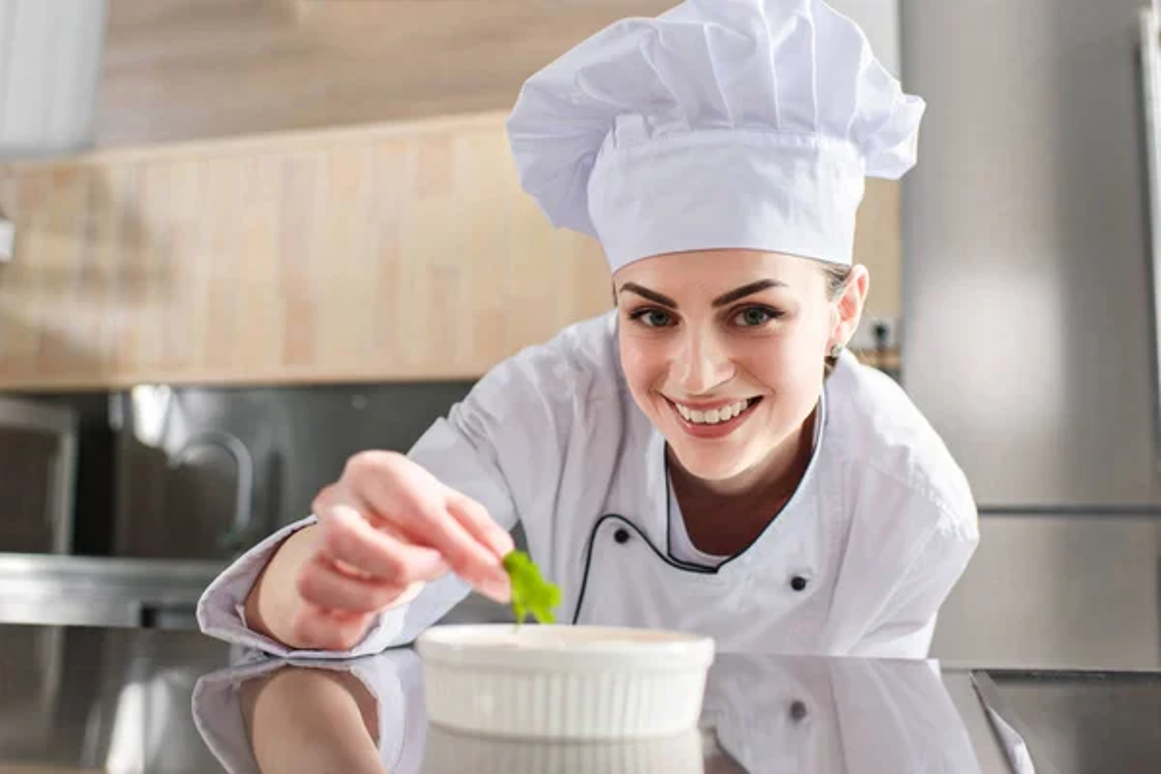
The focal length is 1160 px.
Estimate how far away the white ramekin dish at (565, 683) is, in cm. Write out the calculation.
Edges: (423, 683), (706, 683)
Actual span ≈ 10.9 cm
Span in pixels = 706 - 423 = 283 px
Depth = focal length × actual span / span in pixels = 1160 × 10.9 / 283 = 44.7 cm
